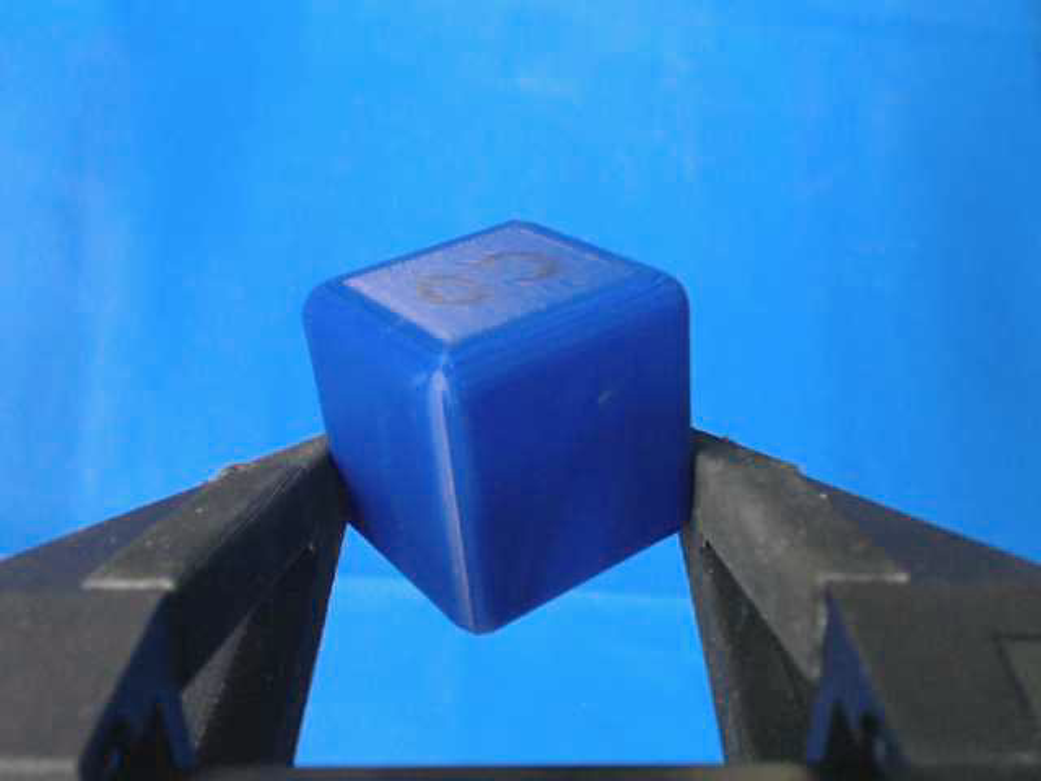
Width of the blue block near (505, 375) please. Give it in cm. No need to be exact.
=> 4 cm.
